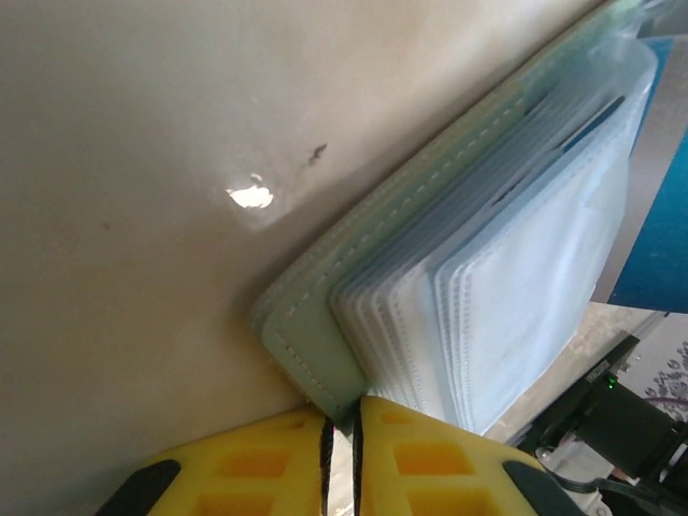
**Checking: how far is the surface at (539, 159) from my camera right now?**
That's 7.0cm.

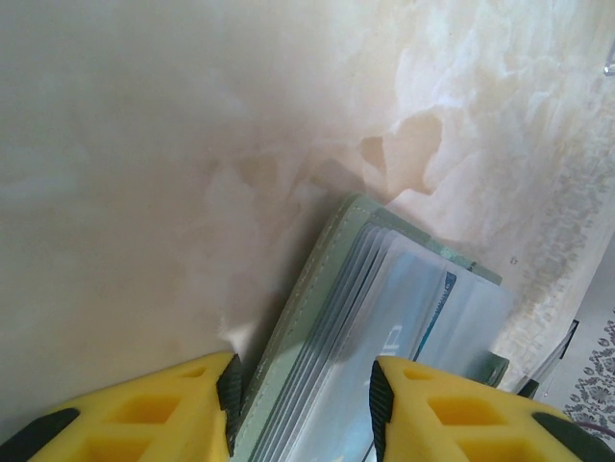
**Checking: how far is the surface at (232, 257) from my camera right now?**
That's 8.1cm.

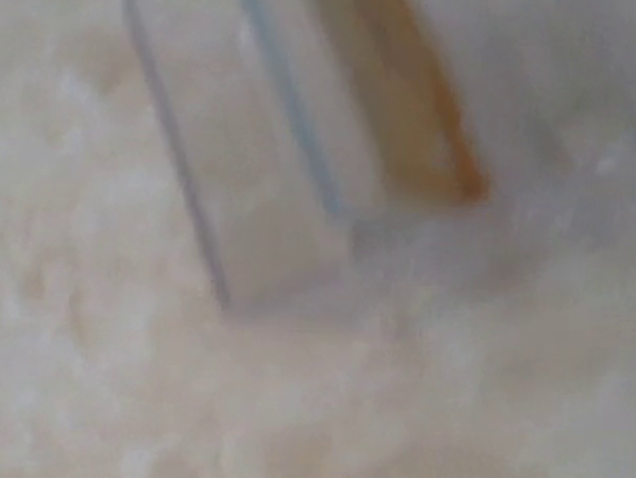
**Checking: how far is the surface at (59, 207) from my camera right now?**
That's 30.2cm.

